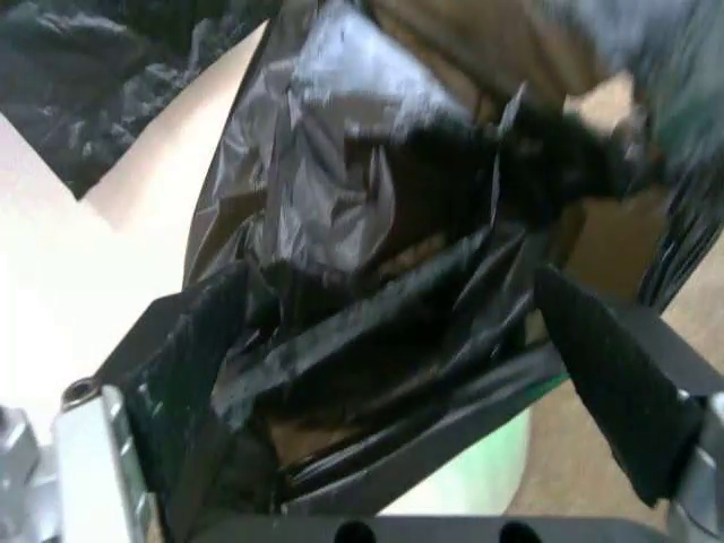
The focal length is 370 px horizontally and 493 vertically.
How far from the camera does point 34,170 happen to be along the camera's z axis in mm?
429

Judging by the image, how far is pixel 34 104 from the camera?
0.383 m

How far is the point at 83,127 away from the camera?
0.402 m

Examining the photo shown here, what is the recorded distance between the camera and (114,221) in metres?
0.459
